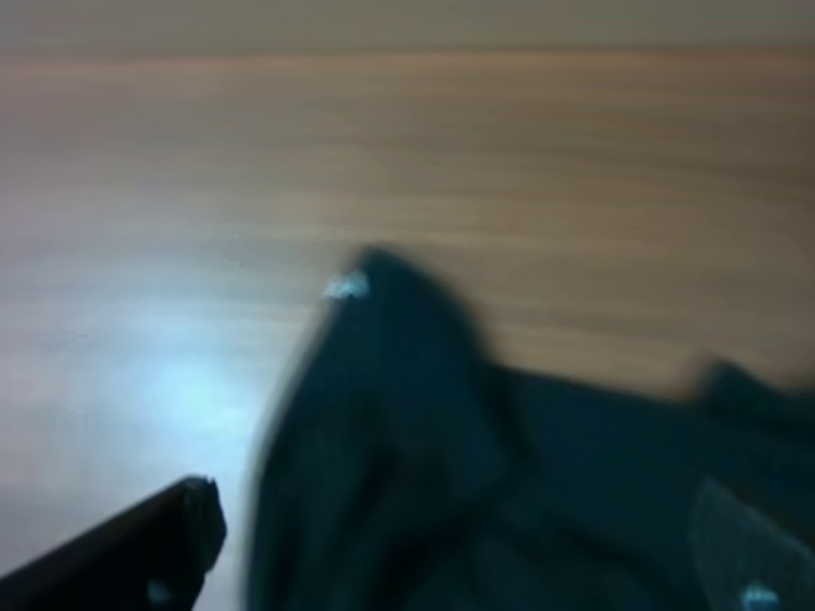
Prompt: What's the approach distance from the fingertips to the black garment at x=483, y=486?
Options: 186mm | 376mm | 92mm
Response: 186mm

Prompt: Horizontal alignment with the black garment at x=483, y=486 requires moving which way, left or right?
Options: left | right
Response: right

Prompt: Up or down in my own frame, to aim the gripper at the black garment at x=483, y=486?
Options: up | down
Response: down

